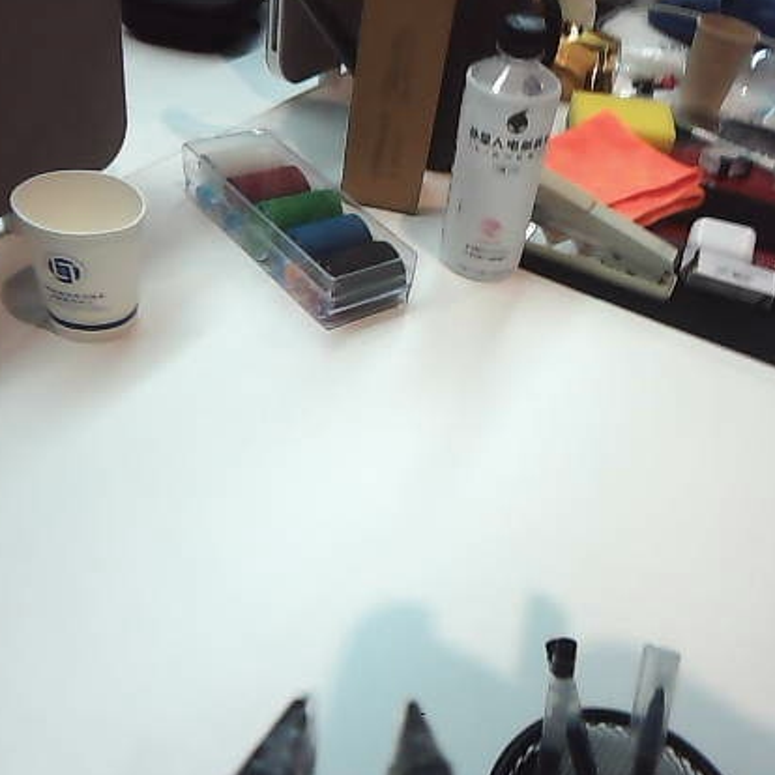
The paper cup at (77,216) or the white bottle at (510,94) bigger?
white bottle

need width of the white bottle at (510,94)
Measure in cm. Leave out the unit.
6.2

